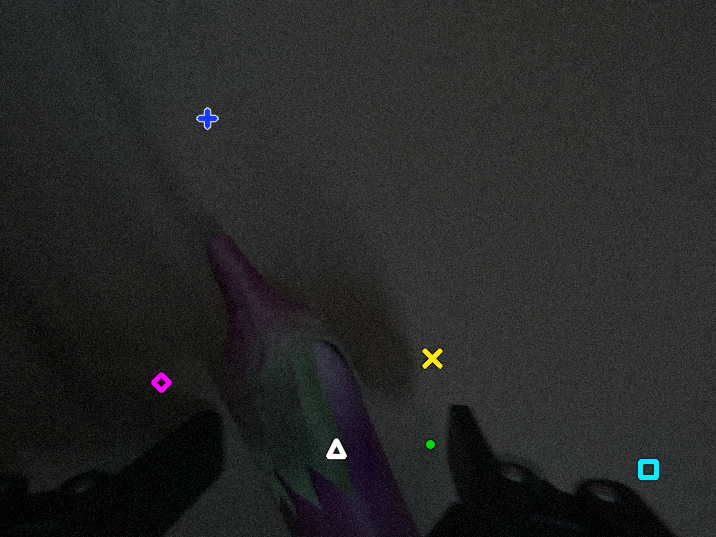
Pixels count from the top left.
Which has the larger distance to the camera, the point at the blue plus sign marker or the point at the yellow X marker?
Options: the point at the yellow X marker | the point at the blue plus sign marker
the point at the yellow X marker

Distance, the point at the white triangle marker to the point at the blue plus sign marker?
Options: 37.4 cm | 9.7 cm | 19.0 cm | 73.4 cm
9.7 cm

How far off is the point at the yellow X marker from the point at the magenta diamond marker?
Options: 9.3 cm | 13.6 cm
9.3 cm

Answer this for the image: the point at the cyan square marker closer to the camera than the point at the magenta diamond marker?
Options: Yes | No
No

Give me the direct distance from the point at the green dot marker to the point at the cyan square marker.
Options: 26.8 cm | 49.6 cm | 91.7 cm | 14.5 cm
14.5 cm

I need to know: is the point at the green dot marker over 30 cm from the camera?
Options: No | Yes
No

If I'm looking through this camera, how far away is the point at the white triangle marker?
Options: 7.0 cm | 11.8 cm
11.8 cm

